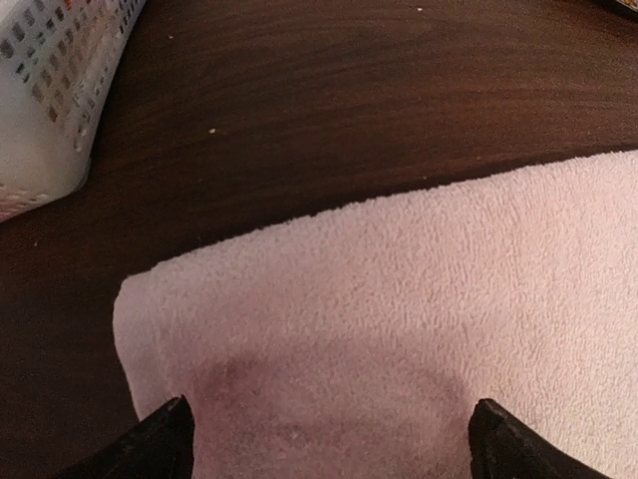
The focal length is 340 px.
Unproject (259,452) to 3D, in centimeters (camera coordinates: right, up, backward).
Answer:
(-2.4, -7.1, -10.2)

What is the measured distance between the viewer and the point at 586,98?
0.135 m

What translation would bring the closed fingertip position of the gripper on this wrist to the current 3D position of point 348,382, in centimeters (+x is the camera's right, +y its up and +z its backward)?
(0.6, 0.8, -1.3)

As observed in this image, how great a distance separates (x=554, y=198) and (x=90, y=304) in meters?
0.211

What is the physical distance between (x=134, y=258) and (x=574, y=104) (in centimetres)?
23.5

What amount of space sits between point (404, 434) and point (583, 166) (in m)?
0.130

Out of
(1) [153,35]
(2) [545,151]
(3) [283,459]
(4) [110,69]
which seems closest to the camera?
(3) [283,459]

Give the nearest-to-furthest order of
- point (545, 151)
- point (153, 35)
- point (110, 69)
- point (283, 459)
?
point (283, 459) → point (545, 151) → point (110, 69) → point (153, 35)

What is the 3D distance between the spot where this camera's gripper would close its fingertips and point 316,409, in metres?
0.012

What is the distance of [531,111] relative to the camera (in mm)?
135

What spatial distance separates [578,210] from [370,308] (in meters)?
0.095

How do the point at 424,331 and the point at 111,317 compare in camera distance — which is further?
the point at 111,317

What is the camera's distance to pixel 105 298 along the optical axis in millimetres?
132

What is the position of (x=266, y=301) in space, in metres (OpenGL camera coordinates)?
(-0.021, -0.018, -0.113)

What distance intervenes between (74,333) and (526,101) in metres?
0.253

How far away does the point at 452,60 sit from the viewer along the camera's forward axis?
0.149 metres

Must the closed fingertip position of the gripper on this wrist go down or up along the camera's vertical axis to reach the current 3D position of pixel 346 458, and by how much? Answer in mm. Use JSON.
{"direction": "down", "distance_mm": 18}

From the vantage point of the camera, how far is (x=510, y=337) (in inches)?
4.06

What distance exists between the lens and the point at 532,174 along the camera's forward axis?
116mm

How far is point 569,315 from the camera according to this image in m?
0.101

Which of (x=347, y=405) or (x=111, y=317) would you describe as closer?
(x=347, y=405)

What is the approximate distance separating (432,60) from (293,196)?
104 millimetres

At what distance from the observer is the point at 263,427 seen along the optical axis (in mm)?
105

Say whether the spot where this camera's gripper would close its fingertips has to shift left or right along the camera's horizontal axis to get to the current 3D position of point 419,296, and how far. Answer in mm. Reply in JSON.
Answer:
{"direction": "right", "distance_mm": 30}

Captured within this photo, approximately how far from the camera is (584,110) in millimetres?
133

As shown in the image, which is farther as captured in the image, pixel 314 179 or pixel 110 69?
pixel 110 69

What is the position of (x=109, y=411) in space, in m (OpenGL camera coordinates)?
(-0.098, -0.072, -0.116)
